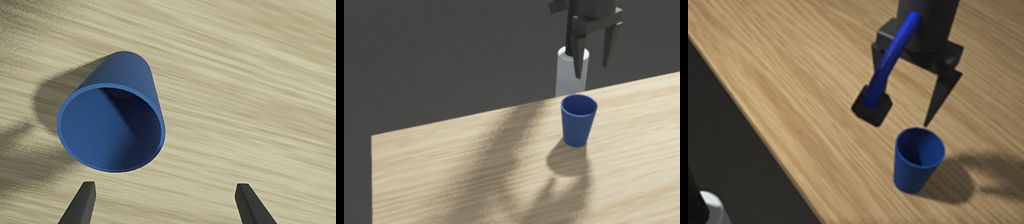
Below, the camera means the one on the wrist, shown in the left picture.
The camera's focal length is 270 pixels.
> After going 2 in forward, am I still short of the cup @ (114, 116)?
yep
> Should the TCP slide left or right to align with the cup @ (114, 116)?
left
